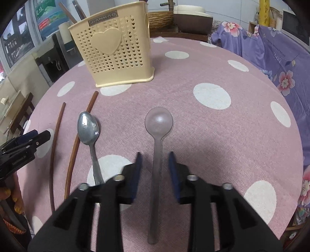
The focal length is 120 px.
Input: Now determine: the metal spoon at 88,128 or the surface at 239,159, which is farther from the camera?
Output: The metal spoon at 88,128
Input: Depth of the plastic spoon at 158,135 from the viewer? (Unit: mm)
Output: 148 mm
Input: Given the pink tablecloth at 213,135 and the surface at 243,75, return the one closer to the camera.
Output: The pink tablecloth at 213,135
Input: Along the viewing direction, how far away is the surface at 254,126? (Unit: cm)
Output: 14.0 cm
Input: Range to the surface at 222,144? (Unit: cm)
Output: 13.3 cm
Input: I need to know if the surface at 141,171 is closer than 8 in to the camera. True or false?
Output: True
